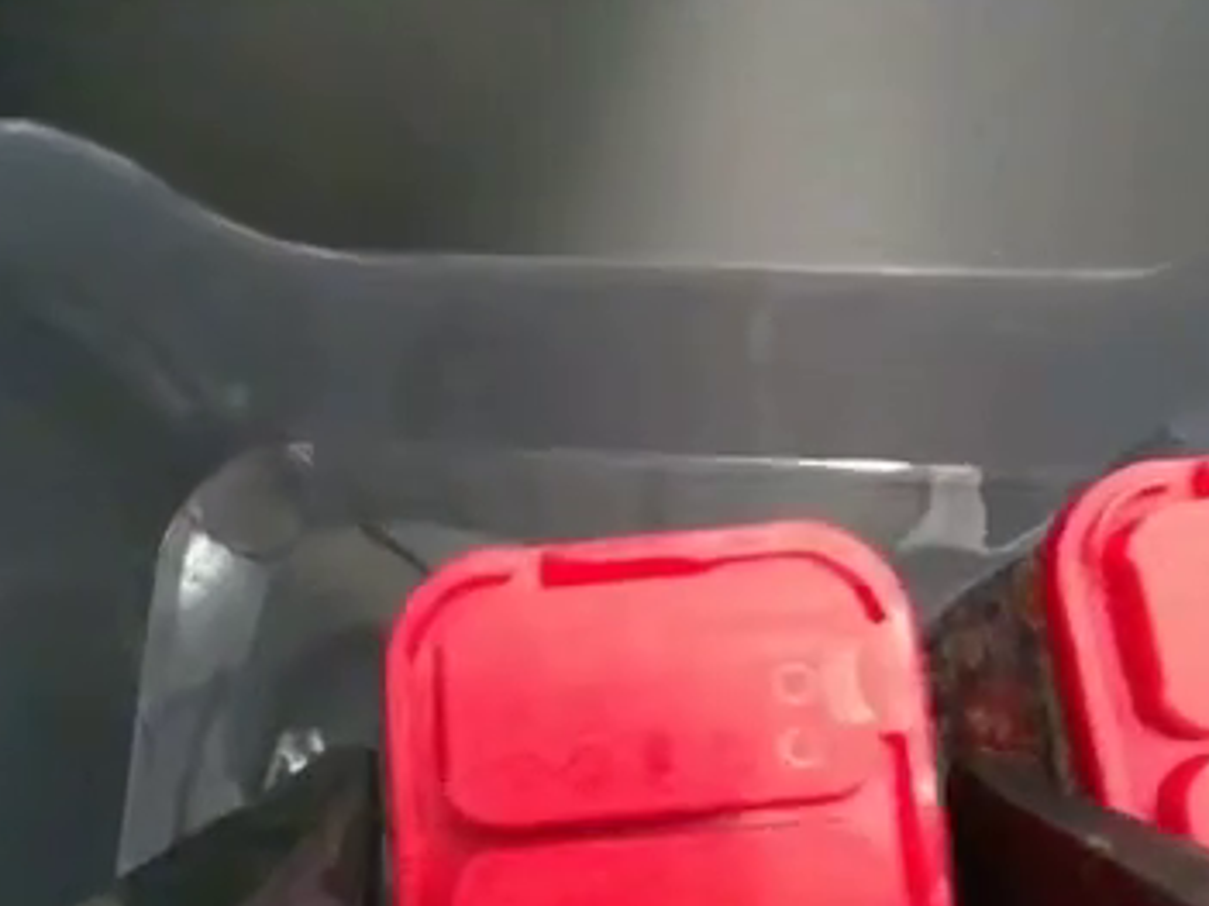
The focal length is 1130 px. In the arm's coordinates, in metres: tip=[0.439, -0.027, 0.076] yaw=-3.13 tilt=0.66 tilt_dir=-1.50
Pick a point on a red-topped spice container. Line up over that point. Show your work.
Red-topped spice container: at (676, 838)
Spot straight below the gripper: (671, 800)
Gap right in the picture ≈ 0.000 m
Gap up in the picture ≈ -0.005 m
Picture right, in the arm's axes = (cos(yaw), sin(yaw)) = (cos(-3.13), sin(-3.13)) = (-1.000, -0.012)
Picture up, in the arm's axes = (-sin(yaw), cos(yaw)) = (0.012, -1.000)
Move = gap right · picture right + gap up · picture up = 0.000 · (-1.000, -0.012) + (-0.005) · (0.012, -1.000) = (0.000, 0.005) m
New position = tip + move = (0.439, -0.027) + (0.000, 0.005) = (0.439, -0.022) m
Distance to move = √(0.000² + 0.005²) = 0.005 m
Already lined up (within 0.02 m)? 0.005 < 0.02, so yes
